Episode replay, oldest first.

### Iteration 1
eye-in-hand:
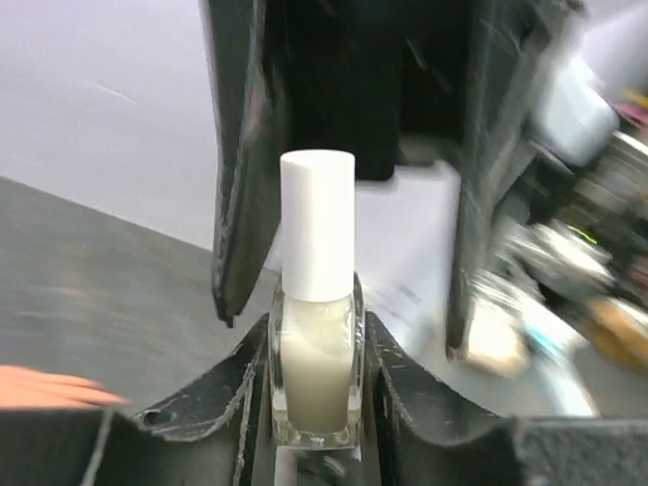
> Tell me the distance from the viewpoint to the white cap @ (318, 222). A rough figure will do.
4 in
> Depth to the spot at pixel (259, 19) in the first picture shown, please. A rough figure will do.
5 in

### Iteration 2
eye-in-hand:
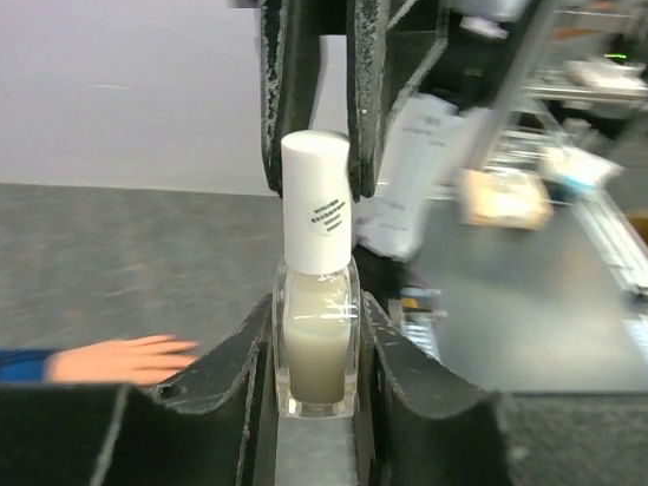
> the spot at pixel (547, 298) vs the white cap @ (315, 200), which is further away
the spot at pixel (547, 298)
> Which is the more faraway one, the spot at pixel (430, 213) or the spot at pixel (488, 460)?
the spot at pixel (430, 213)
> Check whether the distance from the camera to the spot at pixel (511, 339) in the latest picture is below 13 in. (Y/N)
N
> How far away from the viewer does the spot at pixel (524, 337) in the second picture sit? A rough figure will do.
27 in
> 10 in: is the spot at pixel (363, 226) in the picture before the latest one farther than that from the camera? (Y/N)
Y
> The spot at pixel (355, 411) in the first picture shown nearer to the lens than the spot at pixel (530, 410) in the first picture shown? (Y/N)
Y
